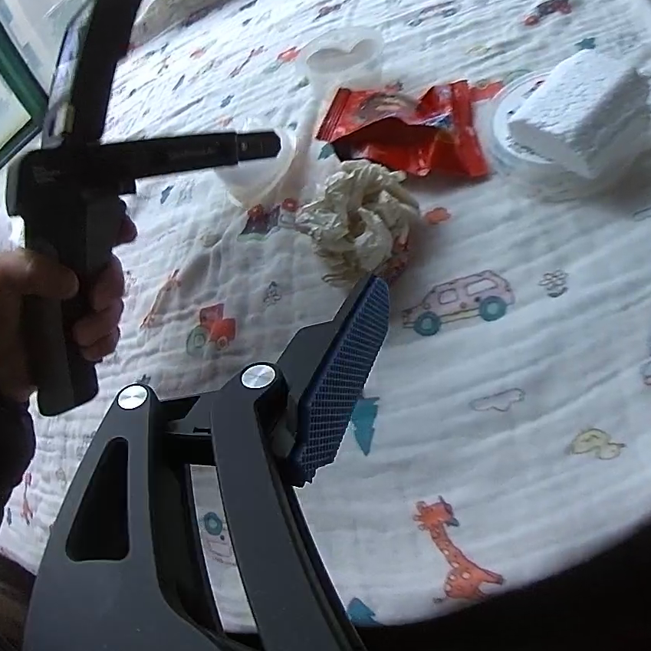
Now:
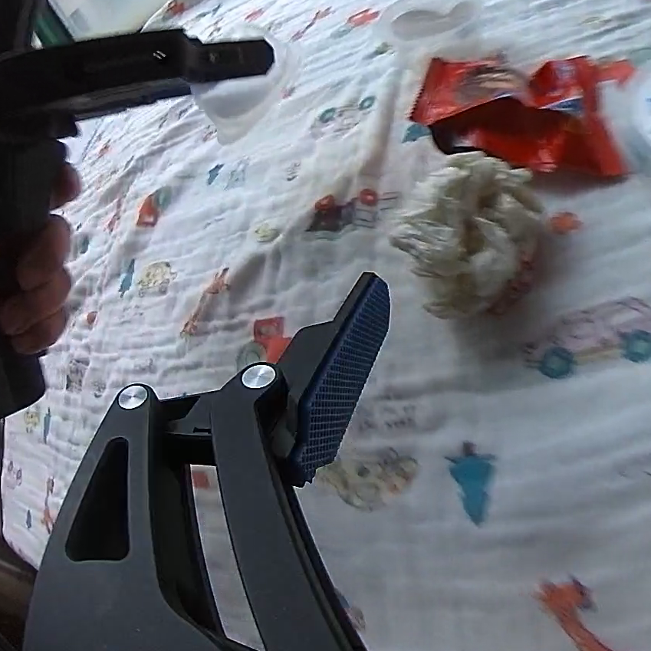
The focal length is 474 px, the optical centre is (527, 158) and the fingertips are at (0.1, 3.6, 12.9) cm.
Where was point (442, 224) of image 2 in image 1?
[331, 211]
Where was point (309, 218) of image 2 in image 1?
[243, 224]
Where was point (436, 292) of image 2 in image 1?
[330, 266]
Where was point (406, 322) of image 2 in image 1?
[317, 296]
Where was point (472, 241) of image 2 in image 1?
[357, 228]
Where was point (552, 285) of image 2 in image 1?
[425, 264]
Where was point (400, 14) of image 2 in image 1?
[313, 52]
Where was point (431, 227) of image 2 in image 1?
[322, 214]
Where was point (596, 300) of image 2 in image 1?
[460, 274]
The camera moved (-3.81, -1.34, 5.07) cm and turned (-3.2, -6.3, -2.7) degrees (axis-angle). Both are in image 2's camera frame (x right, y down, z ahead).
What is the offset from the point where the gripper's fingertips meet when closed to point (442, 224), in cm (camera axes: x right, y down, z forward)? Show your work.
In image 1: (331, 211)
Lens distortion: too large to triangulate
Depth ≈ 16.0 cm
Right of the camera = (x - centre x) · depth / focal length = (442 - 527) · 16.0 / 474 = -2.9 cm
Down from the camera = (y - centre y) · depth / focal length = (224 - 158) · 16.0 / 474 = 2.2 cm
Offset = (right, down, depth) - fingertips = (-2.9, 2.2, 16.0) - (0.1, 3.6, 12.9) = (-3.0, -1.4, 3.1) cm
Is that point where the fingertips would close? no
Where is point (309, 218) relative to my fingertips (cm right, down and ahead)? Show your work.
In image 1: (243, 224)
Lens distortion: too large to triangulate
Depth ≈ 23.9 cm
Right of the camera ≈ -12.0 cm
Down from the camera ≈ 3.3 cm
Offset = (right, down, depth) - fingertips = (-12.0, 3.3, 23.9) - (0.1, 3.6, 12.9) = (-12.1, -0.3, 11.0) cm
Is that point where the fingertips would close? no
